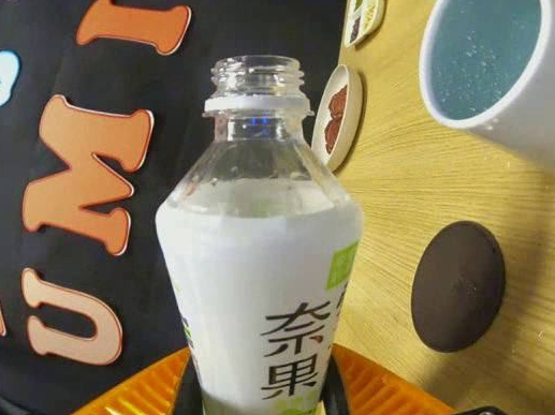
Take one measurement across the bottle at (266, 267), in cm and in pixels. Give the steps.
Real span ≈ 5.3 cm
Edge pixels: (172, 289), (357, 247)
Span in pixels = sqrt((357 - 172)^2 + (289 - 247)^2) = 190 px
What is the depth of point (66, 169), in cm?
69.8
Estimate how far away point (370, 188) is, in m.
0.406
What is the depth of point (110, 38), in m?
0.707
